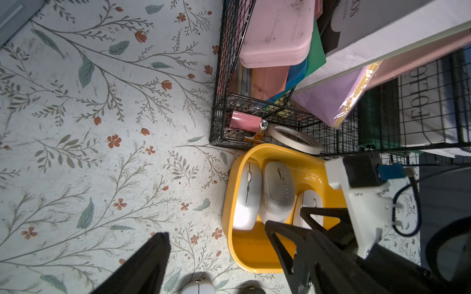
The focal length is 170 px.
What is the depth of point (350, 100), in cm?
20.2
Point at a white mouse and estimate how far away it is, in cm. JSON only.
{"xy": [249, 195], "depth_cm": 25.9}
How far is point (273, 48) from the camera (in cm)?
18.7
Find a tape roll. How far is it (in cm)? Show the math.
Position in the image: (313, 148)
Opposite edges: (267, 128), (321, 150)
Span in pixels = √((321 - 267)² + (150 - 128)²) = 58 px
Actual span ≈ 8.9 cm
Depth = focal length · actual span / span in pixels = 170 · 8.9 / 58 = 26.1 cm
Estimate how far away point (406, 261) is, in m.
0.142
